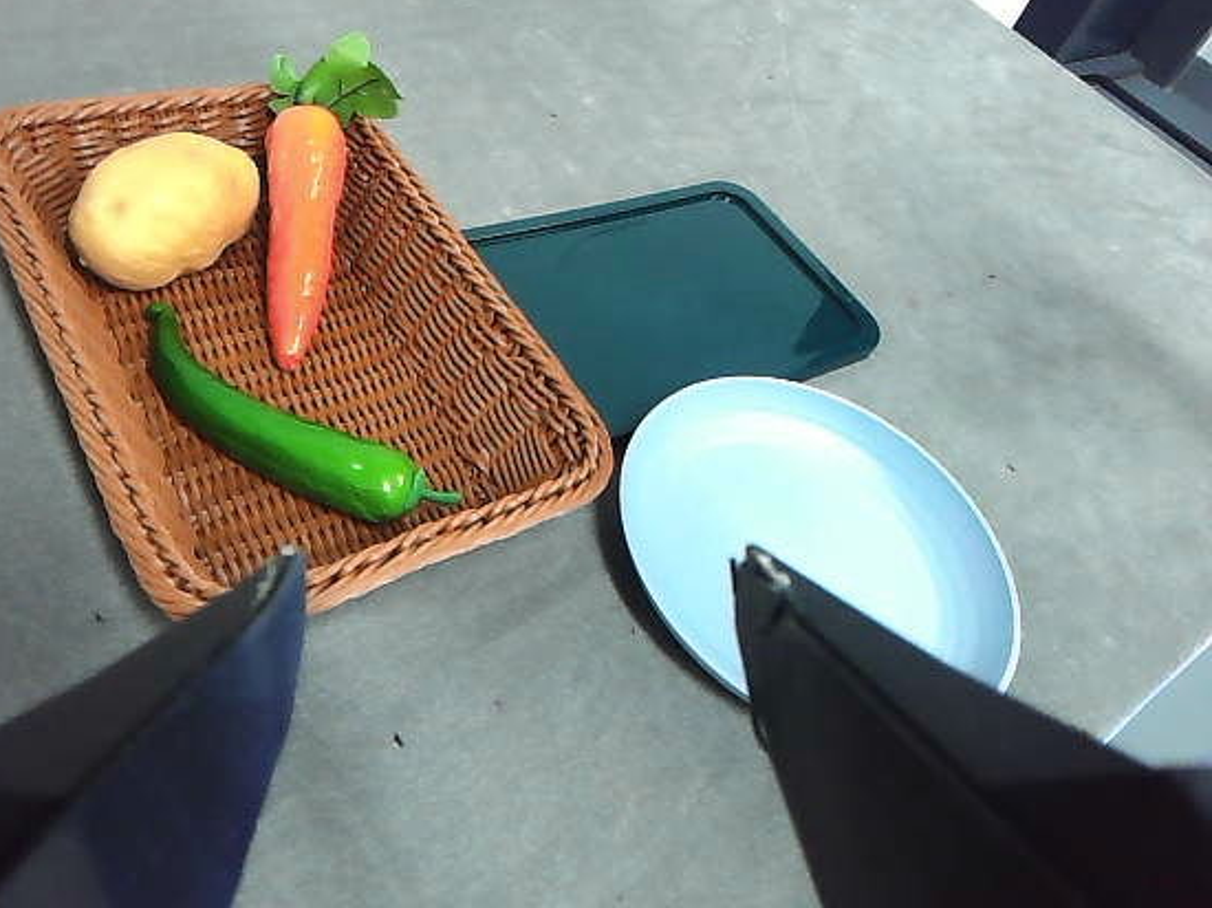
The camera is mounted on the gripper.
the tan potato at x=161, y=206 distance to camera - 44.7 cm
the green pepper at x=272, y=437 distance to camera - 41.1 cm
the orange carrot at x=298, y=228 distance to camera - 47.6 cm
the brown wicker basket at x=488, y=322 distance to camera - 45.8 cm
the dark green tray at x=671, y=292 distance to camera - 59.3 cm
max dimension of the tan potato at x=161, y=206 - 9.0 cm
